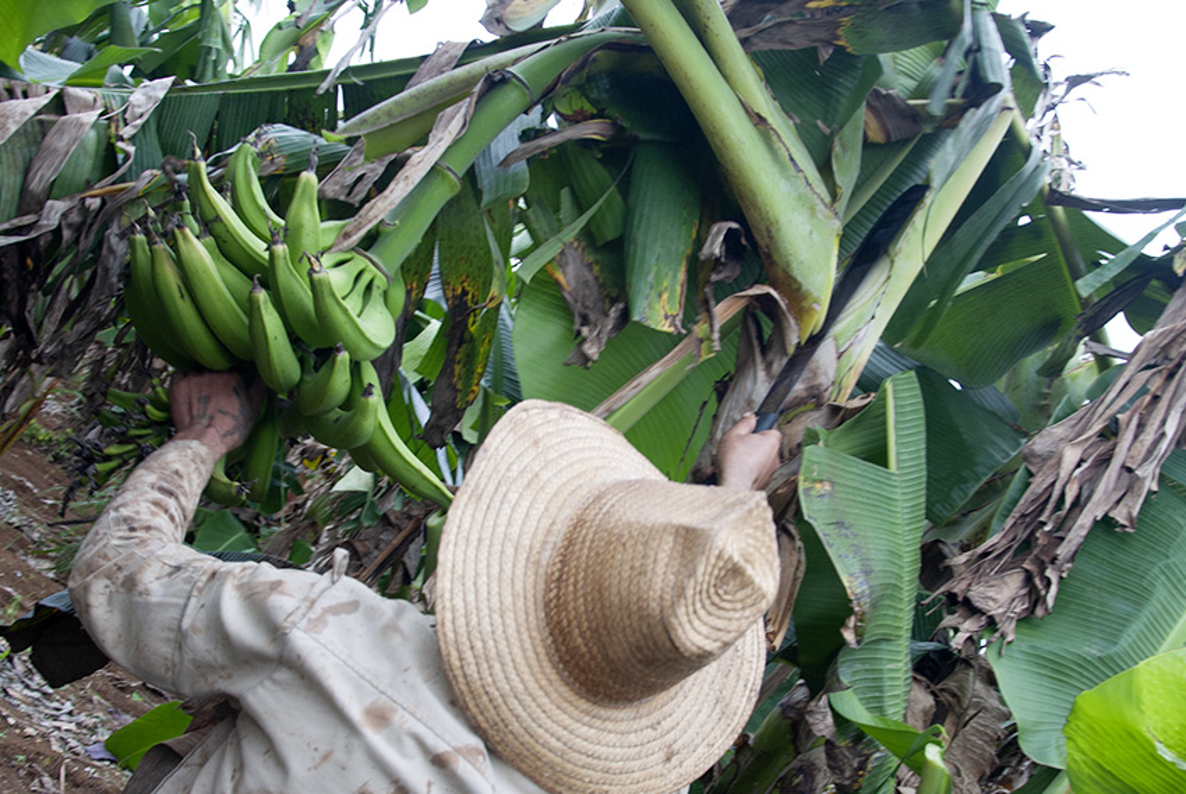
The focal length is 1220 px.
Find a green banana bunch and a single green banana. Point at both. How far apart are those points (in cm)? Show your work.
Green banana bunch: at (261, 325), depth ≈ 124.9 cm
Single green banana: at (149, 307), depth ≈ 132.7 cm
Gap across the image ≈ 14.5 cm
Depth gap = 132.7 − 124.9 = 7.8 cm
Total distance = √(gap across the image² + depth gap²) = √(14.5² + 7.8²) = 16.5 cm
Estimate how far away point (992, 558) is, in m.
1.573
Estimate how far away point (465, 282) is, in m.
1.601
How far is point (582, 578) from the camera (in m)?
1.184
